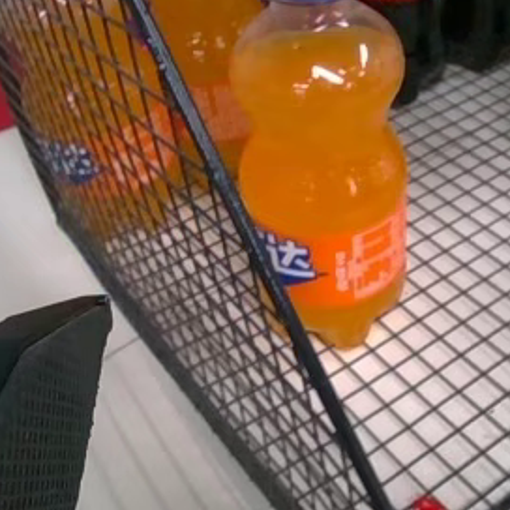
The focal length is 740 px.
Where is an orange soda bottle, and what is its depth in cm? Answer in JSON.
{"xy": [317, 62], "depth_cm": 22.8}
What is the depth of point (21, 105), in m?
0.33
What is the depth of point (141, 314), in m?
0.32
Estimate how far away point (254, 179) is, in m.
0.26
